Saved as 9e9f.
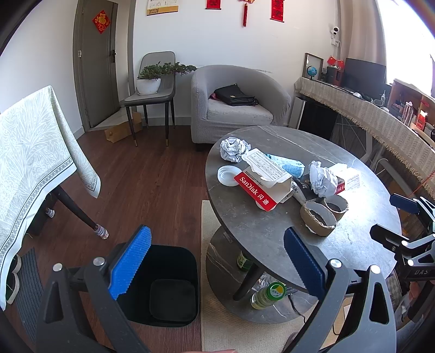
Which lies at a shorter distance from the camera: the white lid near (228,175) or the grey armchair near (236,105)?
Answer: the white lid
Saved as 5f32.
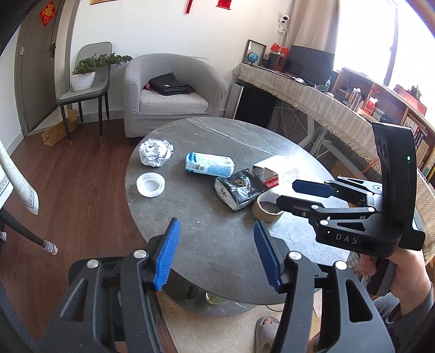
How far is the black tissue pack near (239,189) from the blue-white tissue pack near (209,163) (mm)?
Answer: 61 millimetres
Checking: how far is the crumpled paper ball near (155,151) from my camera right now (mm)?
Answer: 244 millimetres
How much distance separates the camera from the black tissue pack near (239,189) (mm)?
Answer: 236 millimetres
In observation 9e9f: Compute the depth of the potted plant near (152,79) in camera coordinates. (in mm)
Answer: 1086 millimetres
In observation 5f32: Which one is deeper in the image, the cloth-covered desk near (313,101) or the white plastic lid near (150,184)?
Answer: the cloth-covered desk
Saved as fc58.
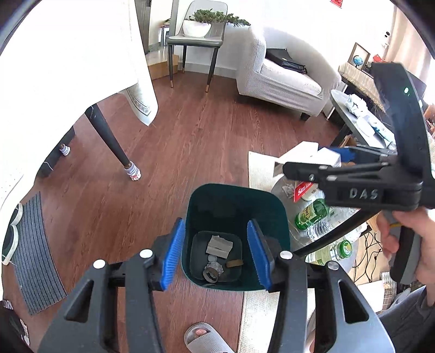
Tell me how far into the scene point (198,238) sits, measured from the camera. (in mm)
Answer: 560 millimetres
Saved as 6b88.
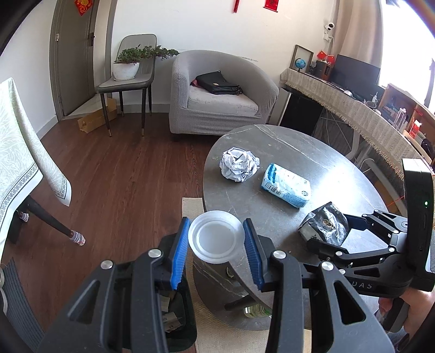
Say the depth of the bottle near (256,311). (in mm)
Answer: 321 millimetres
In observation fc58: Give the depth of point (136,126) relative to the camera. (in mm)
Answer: 853 millimetres
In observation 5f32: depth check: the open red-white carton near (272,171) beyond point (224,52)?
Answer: no
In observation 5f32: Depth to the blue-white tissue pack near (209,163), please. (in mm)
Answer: 255 millimetres
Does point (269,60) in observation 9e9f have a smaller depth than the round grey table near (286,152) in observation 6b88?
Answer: no
